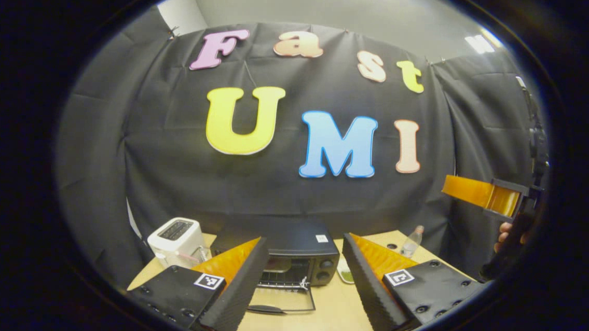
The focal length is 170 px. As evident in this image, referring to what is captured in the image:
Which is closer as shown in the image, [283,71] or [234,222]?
[234,222]

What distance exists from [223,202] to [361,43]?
121.3 centimetres

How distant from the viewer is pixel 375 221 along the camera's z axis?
76.1 cm

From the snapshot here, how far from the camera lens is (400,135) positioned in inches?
28.01

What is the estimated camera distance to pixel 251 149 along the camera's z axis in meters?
0.662

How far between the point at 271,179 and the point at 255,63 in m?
0.628

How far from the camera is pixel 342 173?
0.710 m

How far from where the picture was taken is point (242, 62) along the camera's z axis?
62.5 cm

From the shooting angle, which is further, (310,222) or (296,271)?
(310,222)

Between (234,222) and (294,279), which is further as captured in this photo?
(234,222)

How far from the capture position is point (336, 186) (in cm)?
71.5

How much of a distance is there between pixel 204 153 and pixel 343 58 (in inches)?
33.36

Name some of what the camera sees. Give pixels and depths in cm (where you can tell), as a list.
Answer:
- bottle [411,241]: 38.9 cm
- wooden table [331,321]

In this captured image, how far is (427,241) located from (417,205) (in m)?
0.358

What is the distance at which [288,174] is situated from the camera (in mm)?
693

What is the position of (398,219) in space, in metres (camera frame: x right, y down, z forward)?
(0.599, 0.360, 0.776)

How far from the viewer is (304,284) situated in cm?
37.1

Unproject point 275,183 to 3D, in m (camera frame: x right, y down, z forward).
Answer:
(-0.081, 0.086, 0.691)
